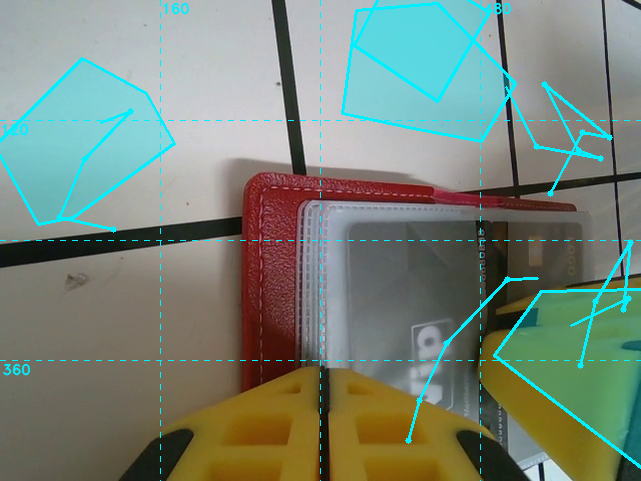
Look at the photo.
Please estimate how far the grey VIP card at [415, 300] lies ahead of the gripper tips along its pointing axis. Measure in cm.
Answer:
2.0 centimetres.
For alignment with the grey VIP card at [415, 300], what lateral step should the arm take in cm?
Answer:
Right: 2.4 centimetres.
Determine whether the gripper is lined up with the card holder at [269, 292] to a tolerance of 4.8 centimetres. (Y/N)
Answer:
Y.
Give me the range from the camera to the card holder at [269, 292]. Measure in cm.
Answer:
8.7 centimetres.
